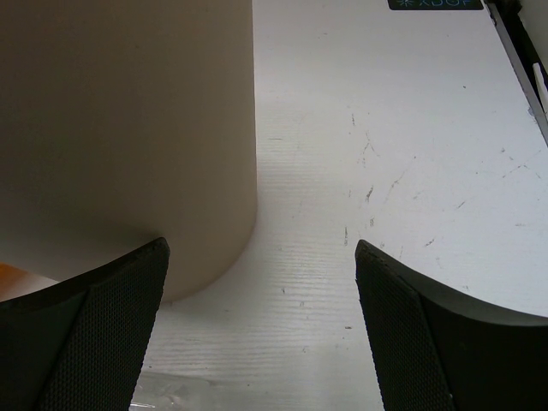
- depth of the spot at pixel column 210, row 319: 9.3in.
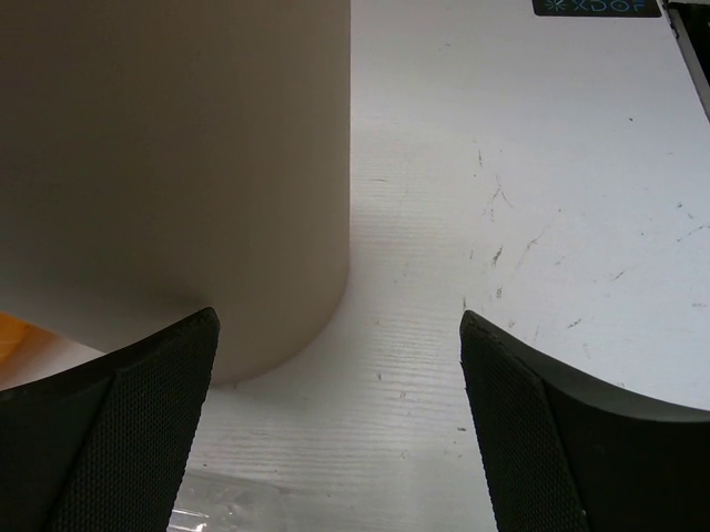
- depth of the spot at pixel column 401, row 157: 12.5in.
